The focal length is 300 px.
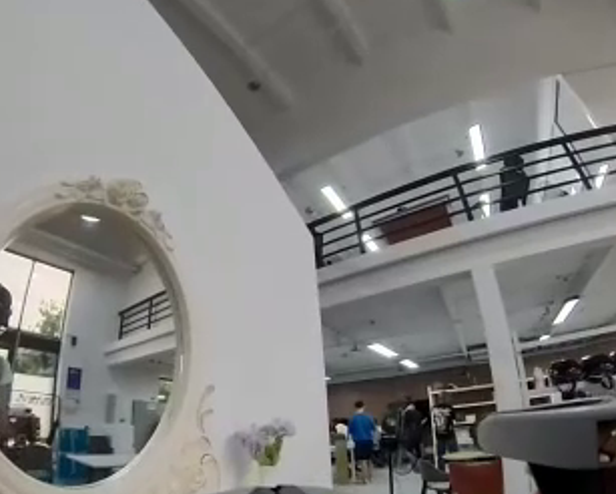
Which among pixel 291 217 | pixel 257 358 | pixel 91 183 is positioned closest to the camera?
pixel 91 183

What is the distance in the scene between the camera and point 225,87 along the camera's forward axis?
486.1 centimetres

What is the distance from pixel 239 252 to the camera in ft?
3.459

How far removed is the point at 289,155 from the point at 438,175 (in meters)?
2.690

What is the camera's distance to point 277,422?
2.228ft

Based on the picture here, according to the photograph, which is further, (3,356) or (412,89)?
(412,89)

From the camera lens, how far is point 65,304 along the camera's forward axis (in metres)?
0.497

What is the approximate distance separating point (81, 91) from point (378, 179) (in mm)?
5692

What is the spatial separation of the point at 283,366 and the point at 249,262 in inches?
16.10

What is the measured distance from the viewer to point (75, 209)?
0.559m

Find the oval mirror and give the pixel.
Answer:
(69, 346)

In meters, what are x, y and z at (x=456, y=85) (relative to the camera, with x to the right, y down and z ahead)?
(2.367, -2.685, 4.659)

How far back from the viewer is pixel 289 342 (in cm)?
114.4

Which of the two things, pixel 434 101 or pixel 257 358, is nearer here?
pixel 257 358

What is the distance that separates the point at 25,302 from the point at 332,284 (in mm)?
3657

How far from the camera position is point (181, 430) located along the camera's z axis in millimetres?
555

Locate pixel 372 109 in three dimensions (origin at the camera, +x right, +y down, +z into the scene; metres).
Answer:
(1.063, -2.302, 5.052)

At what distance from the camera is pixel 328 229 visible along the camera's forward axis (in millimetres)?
4674
